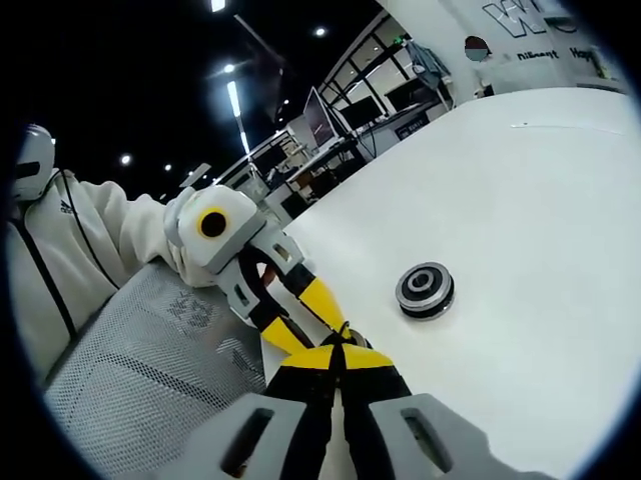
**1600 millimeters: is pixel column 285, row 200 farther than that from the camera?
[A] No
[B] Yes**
[B]

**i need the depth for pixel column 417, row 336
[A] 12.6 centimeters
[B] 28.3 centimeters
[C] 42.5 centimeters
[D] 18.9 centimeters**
[A]

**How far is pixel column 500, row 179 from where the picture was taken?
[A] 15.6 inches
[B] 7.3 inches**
[B]

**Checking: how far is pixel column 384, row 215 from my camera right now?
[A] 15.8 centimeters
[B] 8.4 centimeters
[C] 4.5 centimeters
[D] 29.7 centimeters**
[D]

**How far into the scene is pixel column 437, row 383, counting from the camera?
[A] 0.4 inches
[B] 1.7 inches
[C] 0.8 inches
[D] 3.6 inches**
[D]

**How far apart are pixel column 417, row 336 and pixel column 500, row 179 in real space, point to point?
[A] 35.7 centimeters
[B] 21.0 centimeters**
[B]

